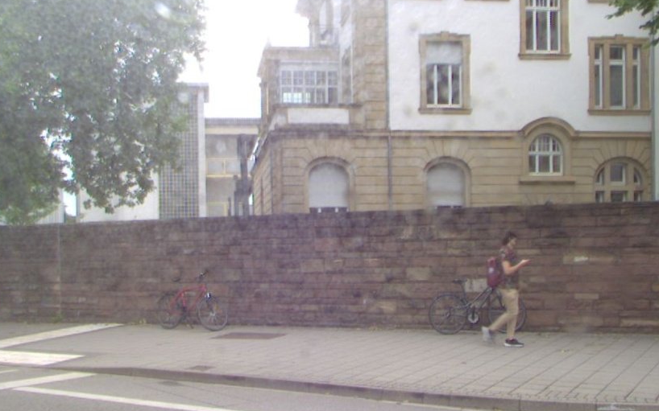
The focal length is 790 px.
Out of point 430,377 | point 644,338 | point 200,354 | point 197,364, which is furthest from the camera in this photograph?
point 644,338

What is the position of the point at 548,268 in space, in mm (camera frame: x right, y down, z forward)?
(3936, 1111, 14493)

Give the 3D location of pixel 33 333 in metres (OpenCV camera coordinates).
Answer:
(-6.31, 2.62, 16.39)

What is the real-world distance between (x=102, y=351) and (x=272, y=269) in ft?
13.9

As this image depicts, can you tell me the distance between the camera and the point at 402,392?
922cm

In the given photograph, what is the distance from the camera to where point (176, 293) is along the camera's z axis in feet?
54.2

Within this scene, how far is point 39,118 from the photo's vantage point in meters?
27.0

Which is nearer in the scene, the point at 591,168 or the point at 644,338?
the point at 644,338

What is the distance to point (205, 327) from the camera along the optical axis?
16.3 metres

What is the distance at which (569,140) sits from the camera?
32.2 metres

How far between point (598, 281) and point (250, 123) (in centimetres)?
4786

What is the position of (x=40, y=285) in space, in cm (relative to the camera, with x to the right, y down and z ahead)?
(-693, 182, 1855)

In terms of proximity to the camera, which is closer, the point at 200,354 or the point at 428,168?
the point at 200,354

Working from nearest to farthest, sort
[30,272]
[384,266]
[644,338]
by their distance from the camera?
1. [644,338]
2. [384,266]
3. [30,272]

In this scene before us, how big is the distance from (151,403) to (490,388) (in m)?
3.93

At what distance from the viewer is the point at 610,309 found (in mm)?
14119

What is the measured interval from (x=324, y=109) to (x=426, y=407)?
2292 cm

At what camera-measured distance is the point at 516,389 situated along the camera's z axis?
9185mm

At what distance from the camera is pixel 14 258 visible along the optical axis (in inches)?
746

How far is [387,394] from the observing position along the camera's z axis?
927 cm

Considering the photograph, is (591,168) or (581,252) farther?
(591,168)

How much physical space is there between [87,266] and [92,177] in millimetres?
9768

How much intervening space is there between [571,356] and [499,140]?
2102 centimetres
